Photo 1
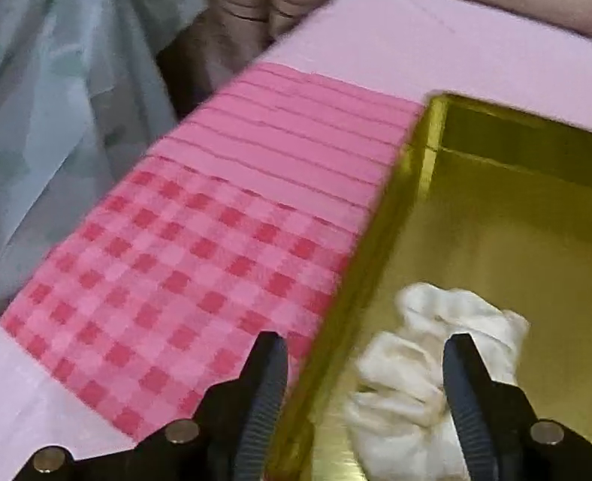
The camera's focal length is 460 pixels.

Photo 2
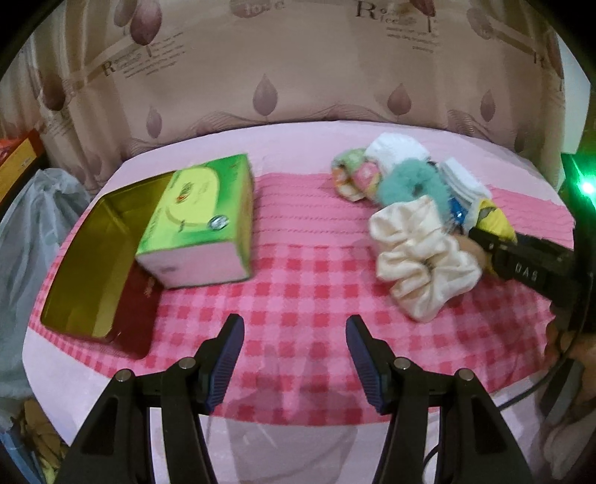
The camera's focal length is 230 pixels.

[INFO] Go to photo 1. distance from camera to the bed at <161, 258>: 26.6 cm
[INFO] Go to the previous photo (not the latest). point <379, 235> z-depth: 22.4 cm
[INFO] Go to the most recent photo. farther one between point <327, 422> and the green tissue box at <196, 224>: the green tissue box at <196, 224>
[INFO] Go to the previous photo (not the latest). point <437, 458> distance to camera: 15.6 cm
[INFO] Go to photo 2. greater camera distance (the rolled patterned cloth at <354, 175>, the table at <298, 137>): the table
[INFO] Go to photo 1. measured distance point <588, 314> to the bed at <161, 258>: 24.4 cm
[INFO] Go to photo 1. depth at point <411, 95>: 33.8 cm
